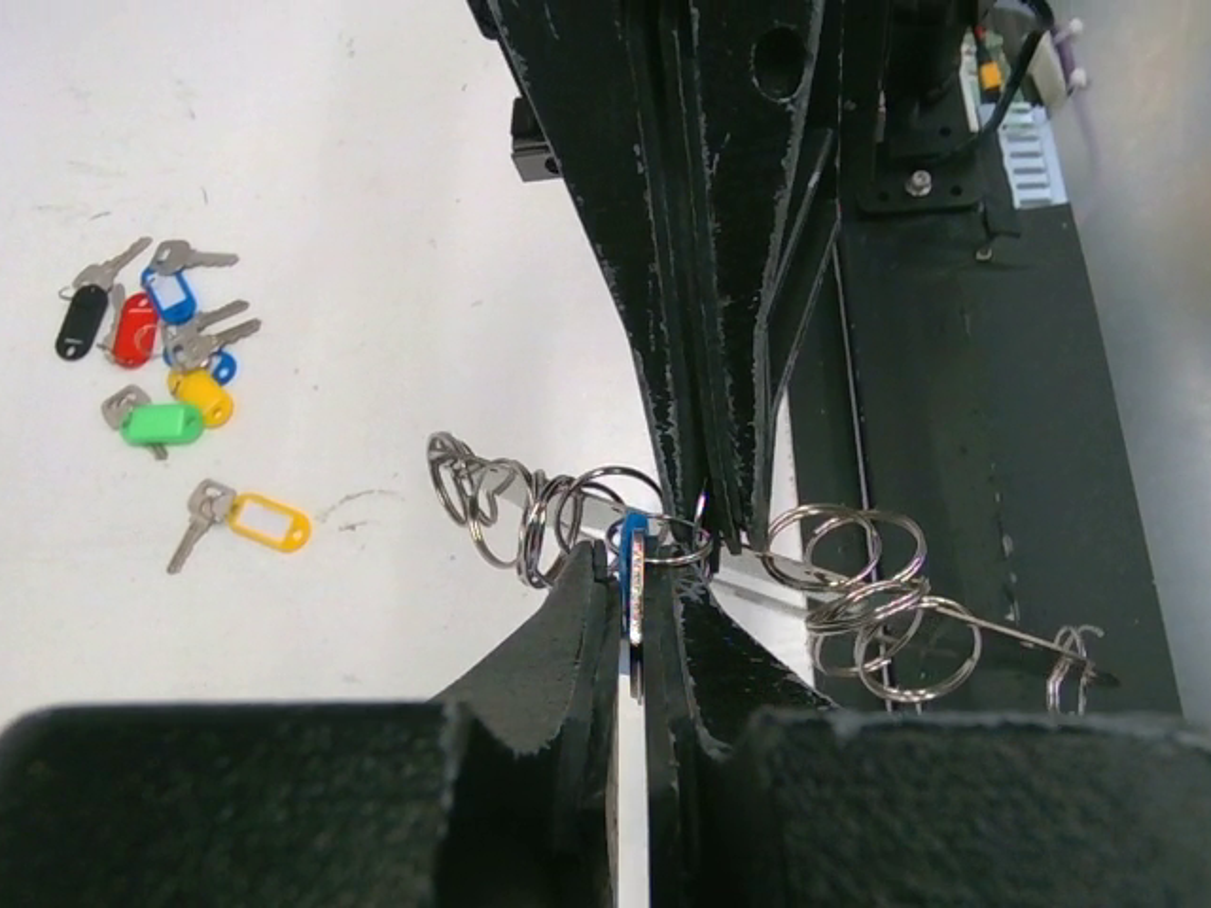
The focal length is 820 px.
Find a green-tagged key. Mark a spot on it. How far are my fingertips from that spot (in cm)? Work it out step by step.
Where the fingertips would meet: pixel (643, 563), depth ≈ 14.9 cm
Green-tagged key: pixel (159, 424), depth ≈ 45.1 cm
Ahead = object depth - fingertip depth = 45.1 - 14.9 = 30.2 cm
Right of the fingertips ≈ -27.1 cm
Down from the fingertips ≈ -3.9 cm
Straight-line distance = √(ahead² + right² + down²) = √(30.2² + (-27.1)² + (-3.9)²) = 40.8 cm
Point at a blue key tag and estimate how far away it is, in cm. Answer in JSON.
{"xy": [165, 284], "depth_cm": 48.2}
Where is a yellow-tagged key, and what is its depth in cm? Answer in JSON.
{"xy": [265, 521], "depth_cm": 43.7}
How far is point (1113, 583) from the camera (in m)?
0.392
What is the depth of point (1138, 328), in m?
0.431
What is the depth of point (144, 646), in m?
0.423
